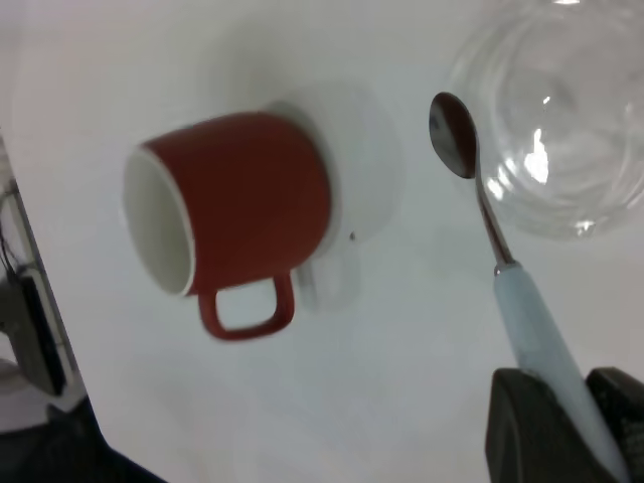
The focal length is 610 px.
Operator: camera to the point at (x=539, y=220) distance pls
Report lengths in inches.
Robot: Approx. 9.5 inches.
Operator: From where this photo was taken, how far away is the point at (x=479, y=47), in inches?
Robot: Approx. 9.5 inches.
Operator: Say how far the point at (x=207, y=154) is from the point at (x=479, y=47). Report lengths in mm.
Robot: Approx. 131 millimeters.
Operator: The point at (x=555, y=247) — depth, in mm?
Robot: Approx. 239 millimeters.
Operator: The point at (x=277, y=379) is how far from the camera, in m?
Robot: Approx. 0.436 meters.
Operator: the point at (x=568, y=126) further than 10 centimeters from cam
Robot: Yes.
